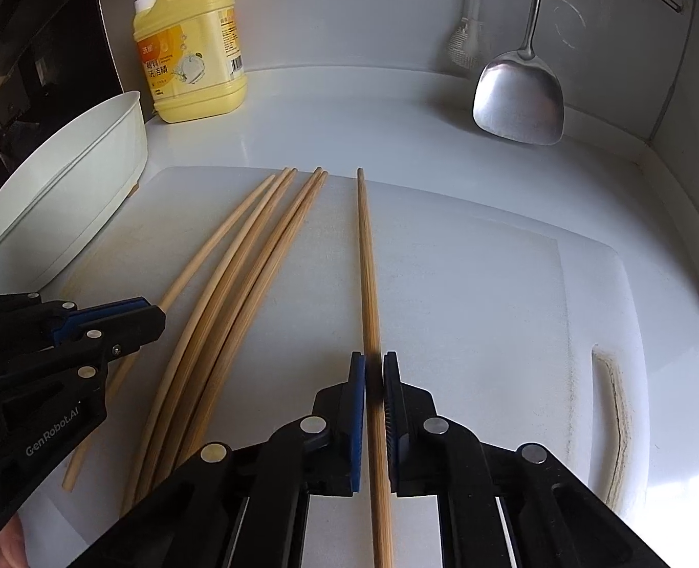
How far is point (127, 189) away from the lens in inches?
9.27

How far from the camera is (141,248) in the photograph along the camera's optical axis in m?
0.184

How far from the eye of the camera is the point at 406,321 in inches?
5.58

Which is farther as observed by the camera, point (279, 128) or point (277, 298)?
point (279, 128)

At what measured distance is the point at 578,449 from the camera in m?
0.098

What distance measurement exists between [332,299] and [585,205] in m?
0.229

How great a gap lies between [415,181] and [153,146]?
32.3cm

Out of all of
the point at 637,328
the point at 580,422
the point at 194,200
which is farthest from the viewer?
the point at 194,200

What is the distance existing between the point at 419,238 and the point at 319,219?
60 millimetres

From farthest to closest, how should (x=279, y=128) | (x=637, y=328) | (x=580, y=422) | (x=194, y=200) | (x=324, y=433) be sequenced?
(x=279, y=128), (x=194, y=200), (x=637, y=328), (x=580, y=422), (x=324, y=433)

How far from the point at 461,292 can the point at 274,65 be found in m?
0.387

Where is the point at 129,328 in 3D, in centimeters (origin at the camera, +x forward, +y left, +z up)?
(11.4, 9.8, -1.9)

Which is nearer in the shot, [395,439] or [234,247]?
[395,439]

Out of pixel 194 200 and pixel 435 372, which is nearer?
pixel 435 372

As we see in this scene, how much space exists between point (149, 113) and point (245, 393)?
50.0cm

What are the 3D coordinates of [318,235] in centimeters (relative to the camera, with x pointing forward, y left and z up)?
(17.6, 1.8, 2.7)

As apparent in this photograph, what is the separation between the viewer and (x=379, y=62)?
313 millimetres

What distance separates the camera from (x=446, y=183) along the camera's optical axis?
220 millimetres

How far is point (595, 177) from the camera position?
0.777 ft

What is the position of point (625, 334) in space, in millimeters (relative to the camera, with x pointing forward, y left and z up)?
(128, -158, -28)

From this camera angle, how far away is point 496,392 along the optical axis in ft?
0.391

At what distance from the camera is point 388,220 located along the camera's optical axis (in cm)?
18.1

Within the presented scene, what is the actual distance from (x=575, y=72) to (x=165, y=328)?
45.6 cm
